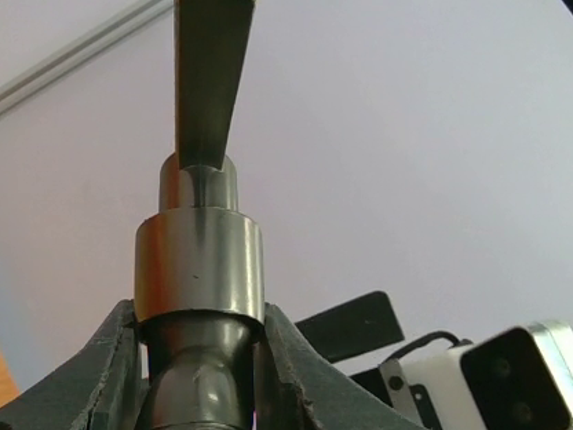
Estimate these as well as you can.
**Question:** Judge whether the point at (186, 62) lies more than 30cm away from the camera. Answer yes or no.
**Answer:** No

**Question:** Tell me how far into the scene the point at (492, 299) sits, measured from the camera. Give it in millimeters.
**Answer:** 838mm

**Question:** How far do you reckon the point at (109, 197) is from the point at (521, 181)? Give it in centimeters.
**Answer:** 58cm

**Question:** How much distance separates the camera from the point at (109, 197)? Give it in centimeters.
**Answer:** 86cm

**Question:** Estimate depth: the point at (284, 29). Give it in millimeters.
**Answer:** 912mm

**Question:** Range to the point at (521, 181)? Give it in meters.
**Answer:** 0.87m

